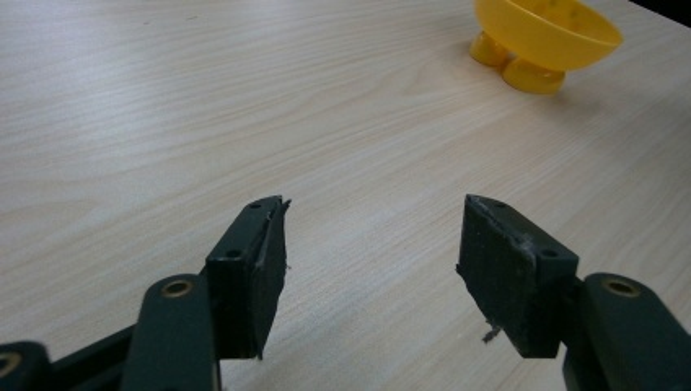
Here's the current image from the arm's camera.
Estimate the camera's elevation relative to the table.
13.9cm

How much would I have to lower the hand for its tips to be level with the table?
5.1cm

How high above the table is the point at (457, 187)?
0.0cm

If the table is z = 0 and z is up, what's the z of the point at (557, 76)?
1.9cm

